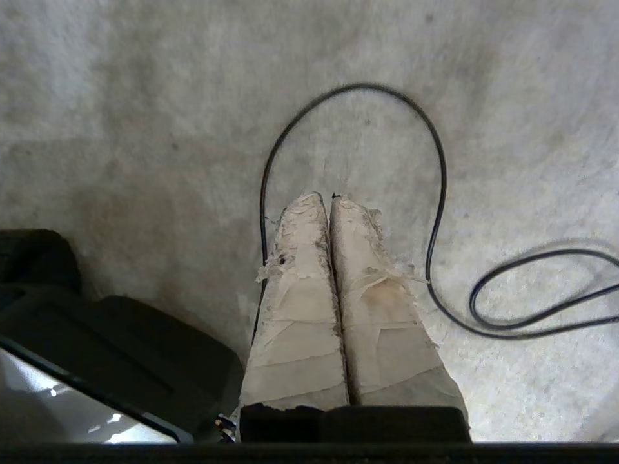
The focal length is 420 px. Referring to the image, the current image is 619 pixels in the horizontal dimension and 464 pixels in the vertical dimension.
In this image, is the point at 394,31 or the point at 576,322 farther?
the point at 576,322

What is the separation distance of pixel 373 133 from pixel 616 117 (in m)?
0.255

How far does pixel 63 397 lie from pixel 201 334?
23.2cm

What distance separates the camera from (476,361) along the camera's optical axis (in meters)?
0.553

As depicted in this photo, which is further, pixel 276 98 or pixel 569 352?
pixel 569 352

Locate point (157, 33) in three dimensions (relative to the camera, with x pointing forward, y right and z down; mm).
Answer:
(422, -158, -205)

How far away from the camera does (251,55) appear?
16.93 inches

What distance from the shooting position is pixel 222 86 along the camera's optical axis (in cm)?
44.0

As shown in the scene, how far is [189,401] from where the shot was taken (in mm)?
341

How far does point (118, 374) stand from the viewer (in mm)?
309

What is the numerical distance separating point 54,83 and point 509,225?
0.534 m

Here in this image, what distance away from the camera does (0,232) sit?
42.8 cm

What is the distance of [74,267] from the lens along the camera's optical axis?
1.598 feet

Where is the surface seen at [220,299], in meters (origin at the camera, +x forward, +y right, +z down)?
(0.523, -0.113, 0.086)

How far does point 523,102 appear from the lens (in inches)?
17.52

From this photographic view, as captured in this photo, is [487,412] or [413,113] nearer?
[413,113]

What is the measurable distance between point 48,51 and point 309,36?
27.8cm

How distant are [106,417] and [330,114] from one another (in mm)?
348

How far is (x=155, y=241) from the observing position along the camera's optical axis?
498mm

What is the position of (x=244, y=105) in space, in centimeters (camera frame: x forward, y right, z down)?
(44.6, -7.1, -13.7)

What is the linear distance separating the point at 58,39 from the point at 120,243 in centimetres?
23.2
